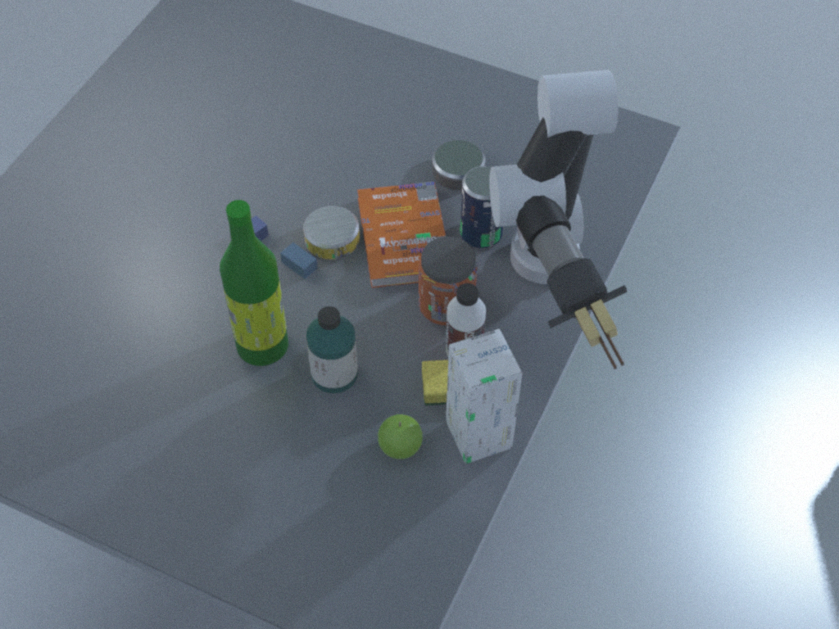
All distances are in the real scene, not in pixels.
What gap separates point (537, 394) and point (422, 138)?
522 mm

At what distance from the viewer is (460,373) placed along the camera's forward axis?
1.498 metres

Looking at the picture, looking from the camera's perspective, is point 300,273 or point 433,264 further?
point 300,273

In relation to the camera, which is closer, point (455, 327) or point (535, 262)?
point (455, 327)

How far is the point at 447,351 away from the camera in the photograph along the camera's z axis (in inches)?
67.79

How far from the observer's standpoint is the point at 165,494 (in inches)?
62.98

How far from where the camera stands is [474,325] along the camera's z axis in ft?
5.401

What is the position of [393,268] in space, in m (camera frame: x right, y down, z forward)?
(-0.039, -0.069, 1.796)

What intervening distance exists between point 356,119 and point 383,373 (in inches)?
19.95

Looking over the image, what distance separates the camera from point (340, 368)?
1.645 metres

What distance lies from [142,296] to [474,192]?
0.519m

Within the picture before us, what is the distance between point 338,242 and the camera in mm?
1807

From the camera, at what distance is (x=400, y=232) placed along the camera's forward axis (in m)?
1.837

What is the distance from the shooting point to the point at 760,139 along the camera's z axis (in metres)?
2.815

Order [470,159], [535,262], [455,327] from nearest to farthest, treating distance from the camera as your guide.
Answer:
1. [455,327]
2. [535,262]
3. [470,159]

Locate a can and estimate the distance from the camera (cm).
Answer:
(478, 210), 177.1 cm

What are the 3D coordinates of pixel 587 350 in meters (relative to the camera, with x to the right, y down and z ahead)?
(0.345, 0.075, 2.464)

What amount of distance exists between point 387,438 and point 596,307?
34.4 centimetres
